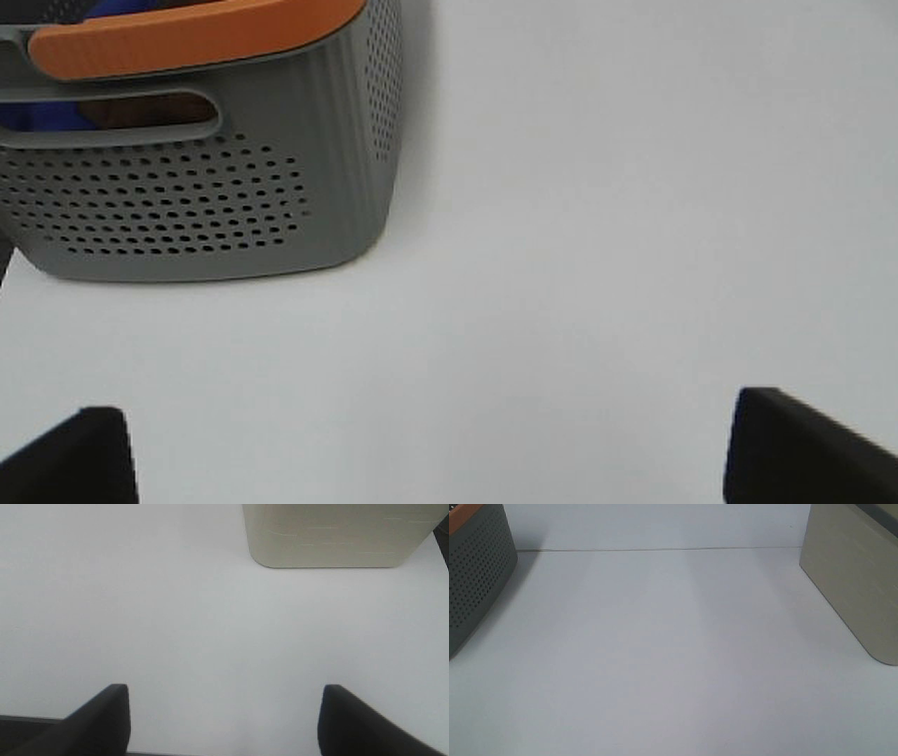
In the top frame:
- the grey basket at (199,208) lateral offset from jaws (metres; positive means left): 0.118
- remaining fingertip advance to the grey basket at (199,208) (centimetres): 29.4
